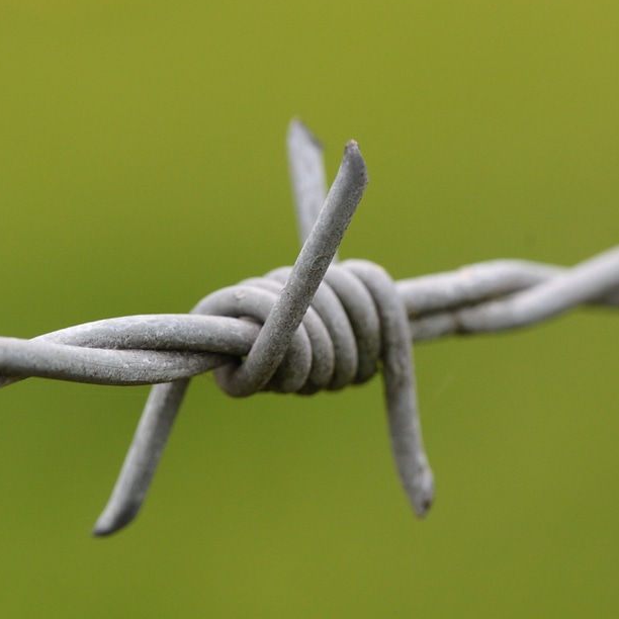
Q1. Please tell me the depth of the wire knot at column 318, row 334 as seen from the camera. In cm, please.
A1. 8.7 centimetres

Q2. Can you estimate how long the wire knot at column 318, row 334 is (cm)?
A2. 1.3 centimetres

